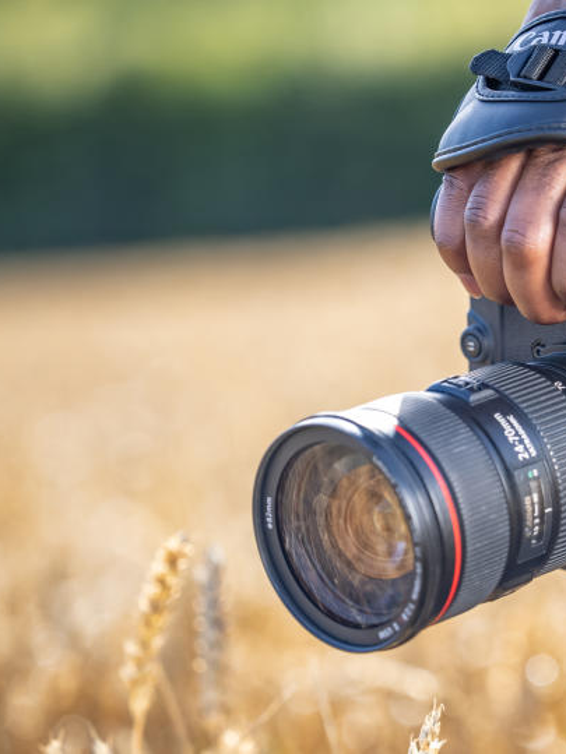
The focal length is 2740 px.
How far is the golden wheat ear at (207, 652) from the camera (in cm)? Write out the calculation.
Edges: (210, 547), (210, 735)
True size ~ 7.4 cm
Size in pixels = 735 - 547 = 188 px
Depth = focal length * true size / size in pixels = 2740 * 7.4 / 188 = 107.9 cm
